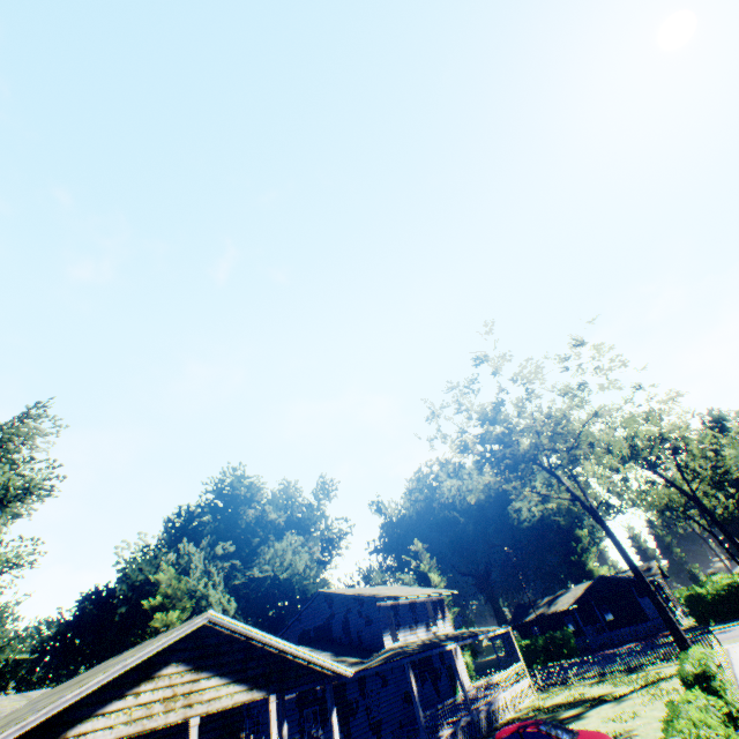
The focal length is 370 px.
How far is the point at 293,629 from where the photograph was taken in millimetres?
30938

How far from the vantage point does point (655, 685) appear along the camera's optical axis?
20.4 metres

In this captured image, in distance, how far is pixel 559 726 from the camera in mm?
12984

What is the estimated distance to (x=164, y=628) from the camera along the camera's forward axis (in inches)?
1206

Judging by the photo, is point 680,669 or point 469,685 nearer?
point 680,669

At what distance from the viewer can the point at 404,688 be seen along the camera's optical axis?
2491 centimetres

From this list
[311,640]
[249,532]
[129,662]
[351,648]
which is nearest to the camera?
[129,662]

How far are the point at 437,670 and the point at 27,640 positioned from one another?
61272mm

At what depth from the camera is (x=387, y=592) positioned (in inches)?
1166

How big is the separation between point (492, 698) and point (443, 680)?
5.85m

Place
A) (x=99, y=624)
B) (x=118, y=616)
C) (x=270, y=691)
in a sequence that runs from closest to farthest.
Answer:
(x=270, y=691) < (x=118, y=616) < (x=99, y=624)

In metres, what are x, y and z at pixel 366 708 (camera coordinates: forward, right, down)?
(21.92, -0.17, 20.11)

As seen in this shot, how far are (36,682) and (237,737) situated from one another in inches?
2542

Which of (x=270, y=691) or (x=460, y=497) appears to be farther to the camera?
(x=460, y=497)

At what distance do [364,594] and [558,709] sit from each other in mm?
13445

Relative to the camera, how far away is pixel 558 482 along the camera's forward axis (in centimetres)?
2733

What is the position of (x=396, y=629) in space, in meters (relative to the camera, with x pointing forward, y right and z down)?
(27.39, 2.01, 19.30)

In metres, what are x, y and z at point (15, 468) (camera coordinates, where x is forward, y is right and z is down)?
(31.22, -29.90, 8.34)

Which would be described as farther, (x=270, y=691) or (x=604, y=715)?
(x=604, y=715)

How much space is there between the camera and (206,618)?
10539 mm

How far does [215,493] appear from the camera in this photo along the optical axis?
47.2 meters

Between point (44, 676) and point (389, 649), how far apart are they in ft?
205

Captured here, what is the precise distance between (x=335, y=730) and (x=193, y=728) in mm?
5122
